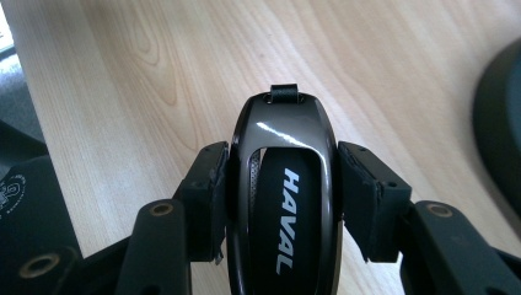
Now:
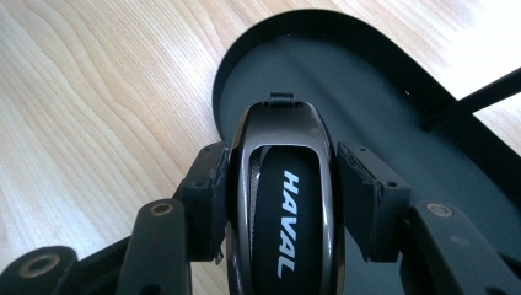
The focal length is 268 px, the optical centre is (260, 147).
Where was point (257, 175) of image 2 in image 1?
moved
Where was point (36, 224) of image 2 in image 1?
hidden
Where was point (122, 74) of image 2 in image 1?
[354, 42]
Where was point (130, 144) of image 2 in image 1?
[361, 126]
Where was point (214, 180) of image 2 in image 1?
on the gripper
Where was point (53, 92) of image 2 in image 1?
[274, 49]
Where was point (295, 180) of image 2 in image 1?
moved
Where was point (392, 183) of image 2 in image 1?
on the gripper
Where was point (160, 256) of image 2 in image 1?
on the gripper
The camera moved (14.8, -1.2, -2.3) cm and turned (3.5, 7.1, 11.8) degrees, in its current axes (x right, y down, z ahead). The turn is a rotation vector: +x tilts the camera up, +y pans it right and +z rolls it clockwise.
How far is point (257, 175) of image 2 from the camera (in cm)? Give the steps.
In image 1: it moved, so can't triangulate
Depth by eye ≈ 8.5 cm
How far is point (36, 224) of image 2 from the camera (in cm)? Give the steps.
In image 1: hidden, so can't triangulate
Depth by eye ≈ 19.9 cm
